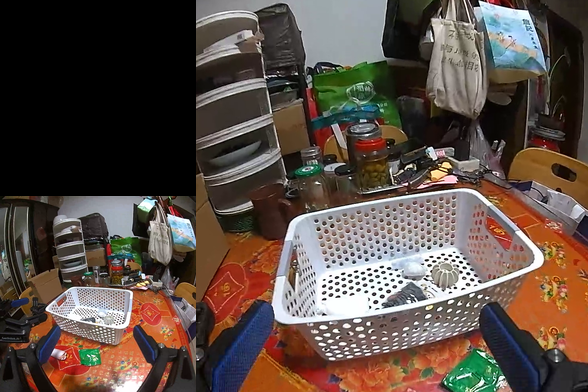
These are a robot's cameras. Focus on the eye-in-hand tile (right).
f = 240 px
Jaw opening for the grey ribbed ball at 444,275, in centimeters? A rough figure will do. About 5 cm
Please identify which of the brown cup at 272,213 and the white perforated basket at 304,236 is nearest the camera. The white perforated basket
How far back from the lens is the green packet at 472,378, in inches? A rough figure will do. About 10 in
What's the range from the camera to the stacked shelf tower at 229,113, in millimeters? About 440 mm
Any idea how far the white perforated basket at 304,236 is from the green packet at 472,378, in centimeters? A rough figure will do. About 32 cm
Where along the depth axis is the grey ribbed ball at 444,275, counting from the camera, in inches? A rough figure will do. About 15 in
